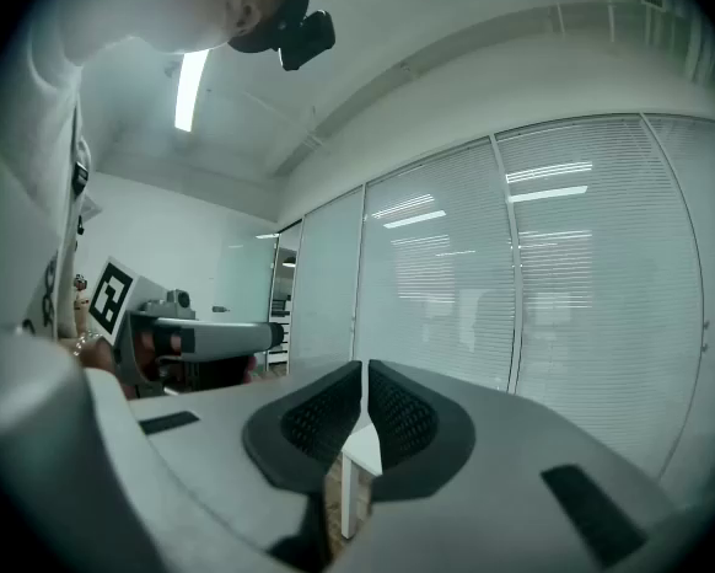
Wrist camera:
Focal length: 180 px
Estimate the true distance between the point at (418,365) and the point at (396,278). [metres] Roughly is fine.
=> Just about 0.6 m.
Estimate the true distance between the point at (218,217) and the point at (356,295). [metres] Roughly is fine.
=> Just about 2.5 m.
Estimate the true distance between the point at (466,119) and the point at (350,214). [metres] Roughly is fine.
=> Just about 1.2 m.
Quick one: the point at (218,217) or the point at (403,274), which is farther out from the camera?
=> Probably the point at (218,217).
Is the point at (396,278) located more distant from the camera compared to the point at (356,295)? (yes/no)
=> no
If I'm looking through this camera, how far away is the point at (350,214), in metres? Roughly is fine.
=> Roughly 1.6 m from the viewpoint.
